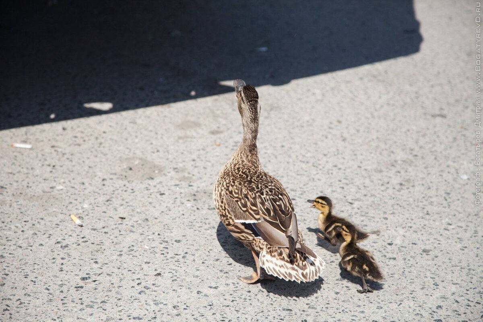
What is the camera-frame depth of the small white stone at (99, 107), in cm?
1235.9
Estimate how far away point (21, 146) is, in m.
10.703
